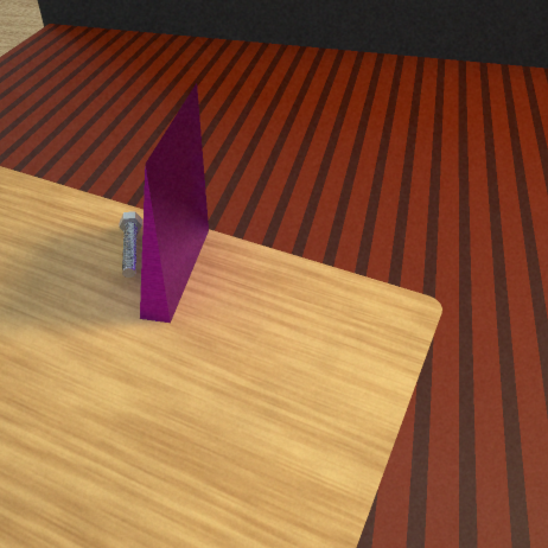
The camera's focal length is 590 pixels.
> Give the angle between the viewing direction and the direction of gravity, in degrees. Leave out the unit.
48
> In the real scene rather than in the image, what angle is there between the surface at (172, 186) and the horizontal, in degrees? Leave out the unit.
90
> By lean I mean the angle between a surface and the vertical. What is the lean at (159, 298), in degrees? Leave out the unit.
0
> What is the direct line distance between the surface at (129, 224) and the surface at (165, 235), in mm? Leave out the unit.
127
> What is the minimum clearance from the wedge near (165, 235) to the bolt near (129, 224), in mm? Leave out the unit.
19
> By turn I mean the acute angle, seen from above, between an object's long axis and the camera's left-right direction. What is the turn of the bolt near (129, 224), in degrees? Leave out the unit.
81
